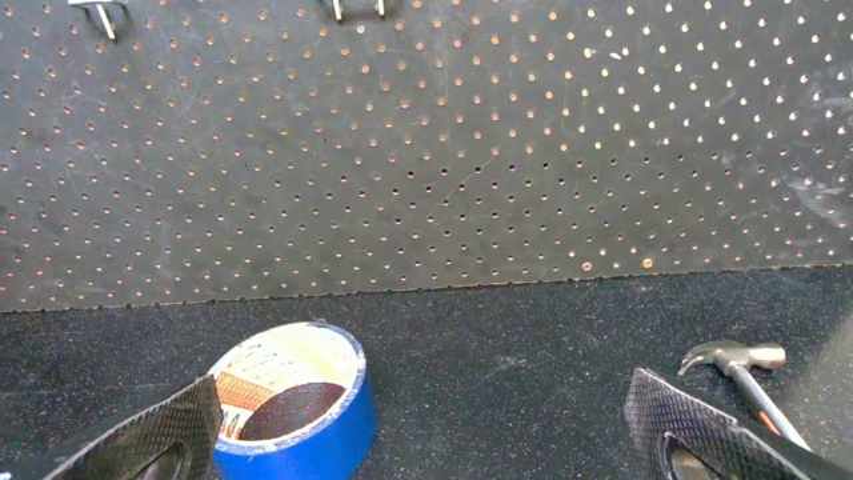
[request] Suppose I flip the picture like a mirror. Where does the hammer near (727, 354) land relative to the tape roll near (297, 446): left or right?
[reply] left
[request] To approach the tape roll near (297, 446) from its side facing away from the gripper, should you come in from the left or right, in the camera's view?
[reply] left
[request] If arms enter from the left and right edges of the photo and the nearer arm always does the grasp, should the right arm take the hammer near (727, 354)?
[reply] yes
